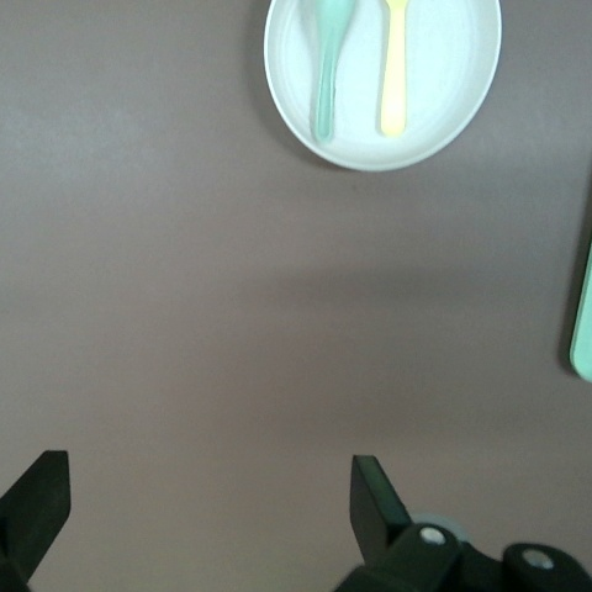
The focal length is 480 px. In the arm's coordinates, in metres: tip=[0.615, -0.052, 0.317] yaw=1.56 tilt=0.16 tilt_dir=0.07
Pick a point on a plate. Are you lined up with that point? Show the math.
Plate: at (454, 63)
Going straight down, the gripper lands at: (225, 285)
Offset right in the image ≈ 0.208 m
Offset up in the image ≈ 0.200 m
Image right, in the arm's axes = (cos(yaw), sin(yaw)) = (cos(1.56), sin(1.56)) = (0.011, 1.000)
Image up, in the arm's axes = (-sin(yaw), cos(yaw)) = (-1.000, 0.011)
Move = offset right × image right + offset up × image up = 0.208 × (0.011, 1.000) + 0.200 × (-1.000, 0.011) = (-0.198, 0.210) m
Goal = tip + move = (0.615, -0.052) + (-0.198, 0.210) = (0.417, 0.158) m
Length of the move = √((-0.198)² + 0.210²) = 0.289 m
Lined up (within 0.02 m)? 0.289 ≥ 0.02, so no
